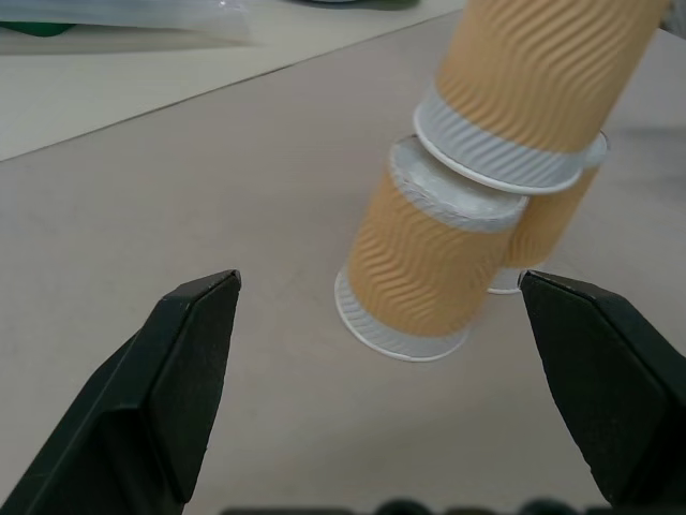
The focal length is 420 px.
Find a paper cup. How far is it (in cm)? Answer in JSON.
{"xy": [430, 246], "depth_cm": 15.4}
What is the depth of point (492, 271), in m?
0.17
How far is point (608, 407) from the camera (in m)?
0.07
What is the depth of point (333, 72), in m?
0.38
